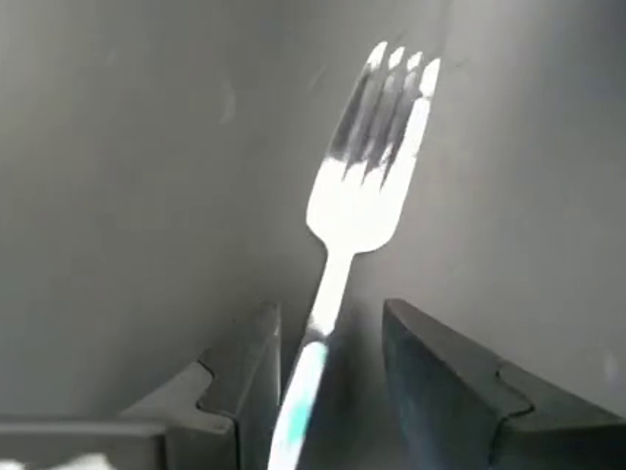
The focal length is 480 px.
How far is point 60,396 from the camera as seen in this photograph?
0.13 m

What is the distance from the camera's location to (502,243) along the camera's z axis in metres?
0.14

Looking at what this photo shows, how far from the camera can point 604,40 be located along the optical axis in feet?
0.50

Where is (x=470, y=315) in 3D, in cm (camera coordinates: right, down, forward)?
(4.5, 2.3, 13.7)

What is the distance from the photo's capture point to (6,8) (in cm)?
15.0

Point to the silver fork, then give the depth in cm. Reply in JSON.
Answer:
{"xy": [363, 192], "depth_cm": 14.1}

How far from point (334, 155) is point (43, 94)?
96mm

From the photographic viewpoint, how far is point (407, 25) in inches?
5.99

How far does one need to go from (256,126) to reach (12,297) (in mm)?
90

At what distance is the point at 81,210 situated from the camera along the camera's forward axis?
13.9cm

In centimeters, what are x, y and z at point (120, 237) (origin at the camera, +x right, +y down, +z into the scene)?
(-5.8, 0.1, 13.8)

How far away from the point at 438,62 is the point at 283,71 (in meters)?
0.05

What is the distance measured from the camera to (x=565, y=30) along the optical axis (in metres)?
0.15

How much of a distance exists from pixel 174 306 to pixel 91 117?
66 millimetres

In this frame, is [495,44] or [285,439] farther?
[495,44]

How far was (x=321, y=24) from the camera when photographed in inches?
5.96
